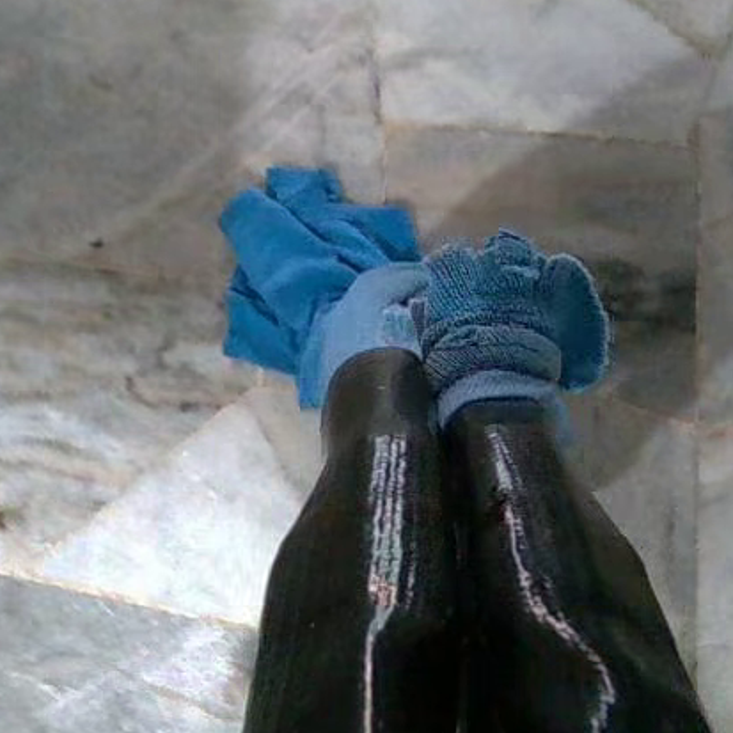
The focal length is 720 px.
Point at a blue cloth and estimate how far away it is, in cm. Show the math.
Position in the image: (300, 242)
Endpoints: (237, 357), (345, 201)
Size in pixels = sqrt((345 - 237)**2 + (357 - 201)**2) = 190 px
Real size ~ 17.1 cm
Depth = focal length * real size / size in pixels = 720 * 17.1 / 190 = 64.8 cm
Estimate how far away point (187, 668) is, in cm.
66.1
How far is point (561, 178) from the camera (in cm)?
63.0
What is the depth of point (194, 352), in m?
0.669
